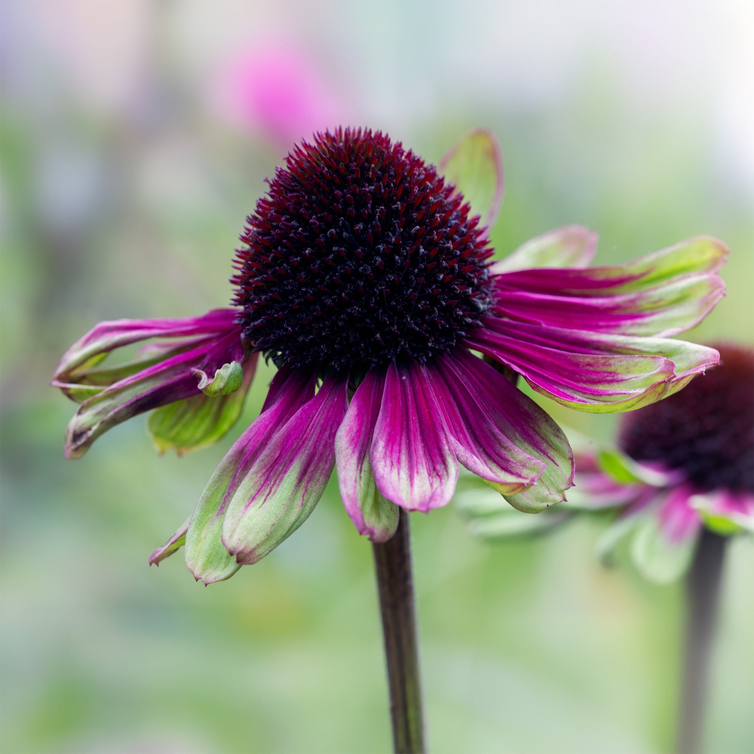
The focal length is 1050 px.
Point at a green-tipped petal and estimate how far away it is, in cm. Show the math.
Position in the image: (235, 471)
Edges: (191, 572), (293, 370)
Span in the image = √((293 - 191)² + (572 - 370)²) = 226 px
True span ≈ 2.8 cm
Distance = focal length · true span / span in the image = 1050 · 2.8 / 226 = 13.0 cm
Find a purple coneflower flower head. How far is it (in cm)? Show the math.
Position in the image: (395, 350)
Edges: (69, 427), (716, 278)
Span in the image = √((716 - 69)² + (427 - 278)²) = 664 px
True span ≈ 8.9 cm
Distance = focal length · true span / span in the image = 1050 · 8.9 / 664 = 14.1 cm
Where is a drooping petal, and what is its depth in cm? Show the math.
Position in the image: (591, 364)
Edges: (464, 344), (715, 362)
Span in the image = √((715 - 464)² + (362 - 344)²) = 252 px
True span ≈ 3.2 cm
Distance = focal length · true span / span in the image = 1050 · 3.2 / 252 = 13.3 cm
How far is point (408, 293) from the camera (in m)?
0.138
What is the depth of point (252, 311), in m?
0.146
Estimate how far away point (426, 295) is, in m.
0.140
